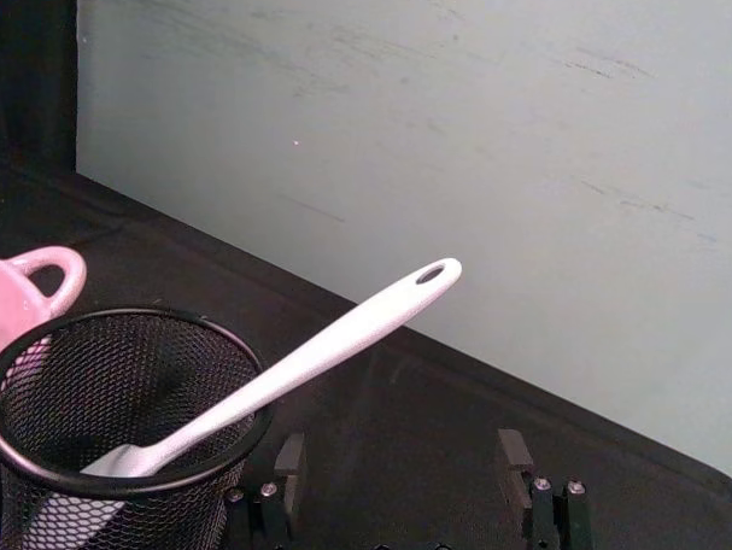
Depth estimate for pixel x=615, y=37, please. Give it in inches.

22.1 inches.

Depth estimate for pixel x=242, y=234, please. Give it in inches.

32.6 inches.

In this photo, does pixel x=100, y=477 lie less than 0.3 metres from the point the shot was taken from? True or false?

True.

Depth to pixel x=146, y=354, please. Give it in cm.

20.6 centimetres.

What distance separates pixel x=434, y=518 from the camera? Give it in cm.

28.4 centimetres.

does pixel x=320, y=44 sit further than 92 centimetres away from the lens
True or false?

False.

